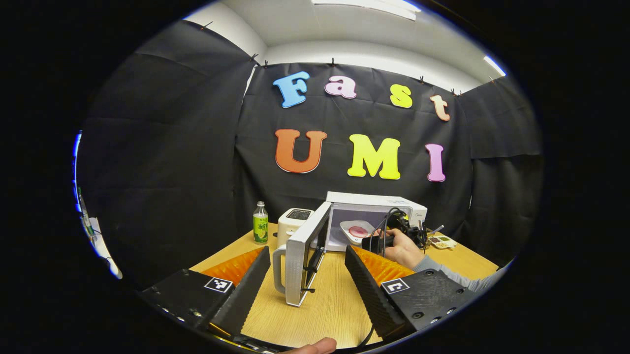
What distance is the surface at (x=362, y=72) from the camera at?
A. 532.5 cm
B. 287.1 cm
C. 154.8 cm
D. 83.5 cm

D

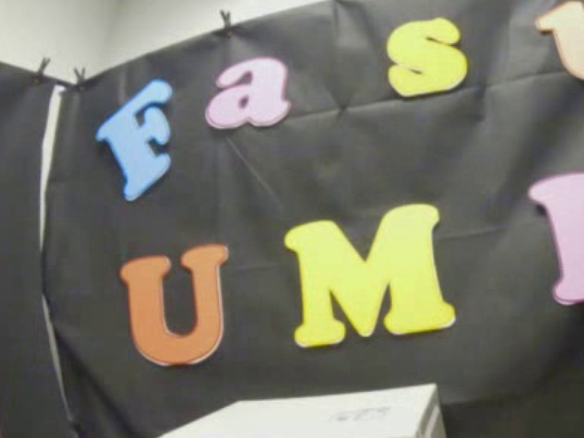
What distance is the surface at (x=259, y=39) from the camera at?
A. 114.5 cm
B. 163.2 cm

A

